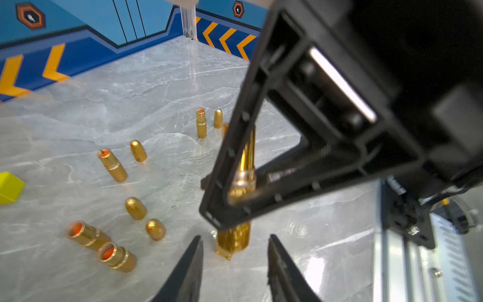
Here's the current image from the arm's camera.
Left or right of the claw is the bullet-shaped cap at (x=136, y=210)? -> left
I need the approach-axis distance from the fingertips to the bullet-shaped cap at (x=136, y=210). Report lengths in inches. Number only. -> 4.1
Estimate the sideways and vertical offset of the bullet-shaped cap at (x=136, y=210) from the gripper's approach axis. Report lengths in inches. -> left 5.2 / down 3.2
